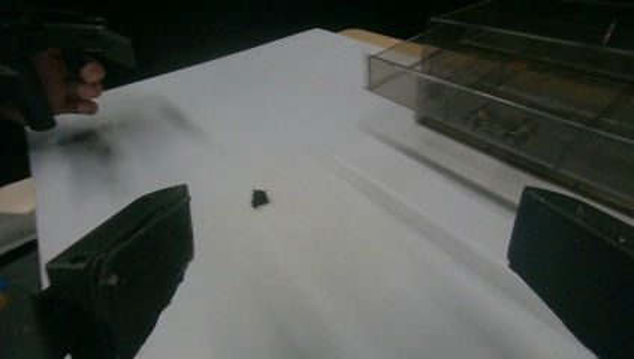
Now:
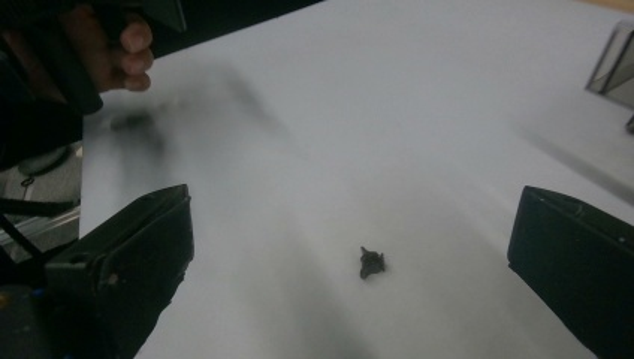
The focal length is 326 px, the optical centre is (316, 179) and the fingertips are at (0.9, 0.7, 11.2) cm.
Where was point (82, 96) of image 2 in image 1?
[41, 116]
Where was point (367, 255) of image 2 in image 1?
[255, 192]
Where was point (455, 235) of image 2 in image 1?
[313, 181]
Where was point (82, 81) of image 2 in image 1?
[43, 104]
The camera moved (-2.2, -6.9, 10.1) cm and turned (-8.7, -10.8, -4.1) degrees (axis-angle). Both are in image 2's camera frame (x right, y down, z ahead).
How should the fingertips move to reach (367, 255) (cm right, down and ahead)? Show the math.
Match in image 1: (255, 192)
Lens distortion: small
Corrected for the turn = (255, 192) rotated by (8.7, 10.8, 4.1) degrees = (318, 140)
Parallax in y = 140 - 255 = -115 px
Pixels from centre = 140 - 179 = -39 px
Depth = (focal length × move down - pixels from centre × move ahead) / parallax = (326 × (-6.9) - (-39) × 10.1) / (-115) = (-2249.4 - (-393.9)) / (-115) = -1855.5 / (-115) = 16.1 cm
Right of the camera = (x - centre x) × depth / focal length = (367 - 316) × 16.1 / 326 = 2.5 cm
Down from the camera = (y - centre y) × depth / focal length = (255 - 179) × 16.1 / 326 = 3.8 cm
Offset = (right, down, depth) - fingertips = (2.5, 3.8, 16.1) - (0.9, 0.7, 11.2) = (1.6, 3.1, 4.9) cm
Would the fingertips close on that exact spot? no
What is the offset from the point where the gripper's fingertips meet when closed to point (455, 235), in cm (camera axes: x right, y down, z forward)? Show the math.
Match in image 1: (313, 181)
Lens distortion: small
Corrected for the turn = (313, 181) rotated by (8.7, 10.8, 4.1) degrees = (377, 133)
Parallax in y = 133 - 235 = -102 px
Pixels from centre = 133 - 179 = -46 px
Depth = (focal length × move down - pixels from centre × move ahead) / parallax = (326 × (-6.9) - (-46) × 10.1) / (-102) = (-2249.4 - (-464.6)) / (-102) = -1784.8 / (-102) = 17.5 cm
Right of the camera = (x - centre x) × depth / focal length = (455 - 316) × 17.5 / 326 = 7.5 cm
Down from the camera = (y - centre y) × depth / focal length = (235 - 179) × 17.5 / 326 = 3.0 cm
Offset = (right, down, depth) - fingertips = (7.5, 3.0, 17.5) - (0.9, 0.7, 11.2) = (6.6, 2.3, 6.3) cm
Would the fingertips close on that exact spot? no
